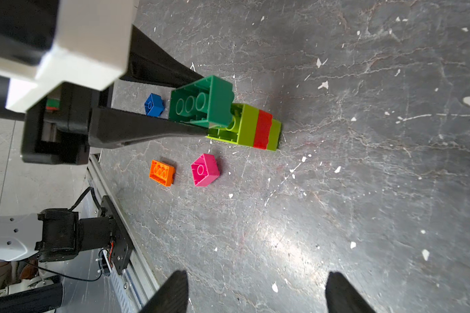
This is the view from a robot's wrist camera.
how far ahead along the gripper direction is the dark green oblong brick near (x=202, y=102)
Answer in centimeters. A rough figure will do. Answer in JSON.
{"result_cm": 10}

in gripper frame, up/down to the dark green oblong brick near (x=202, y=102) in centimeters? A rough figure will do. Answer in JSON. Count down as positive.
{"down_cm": -4}

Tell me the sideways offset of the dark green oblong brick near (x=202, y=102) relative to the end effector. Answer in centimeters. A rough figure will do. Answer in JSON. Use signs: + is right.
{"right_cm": -5}

